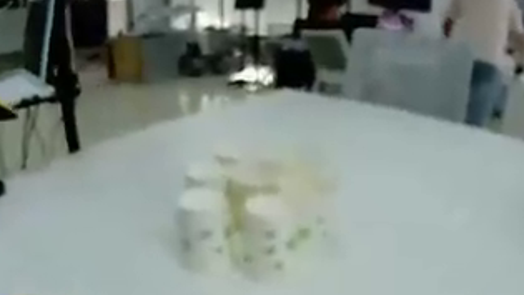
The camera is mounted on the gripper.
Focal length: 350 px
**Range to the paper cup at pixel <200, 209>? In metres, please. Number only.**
0.357

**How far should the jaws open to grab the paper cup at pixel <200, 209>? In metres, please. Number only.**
0.052

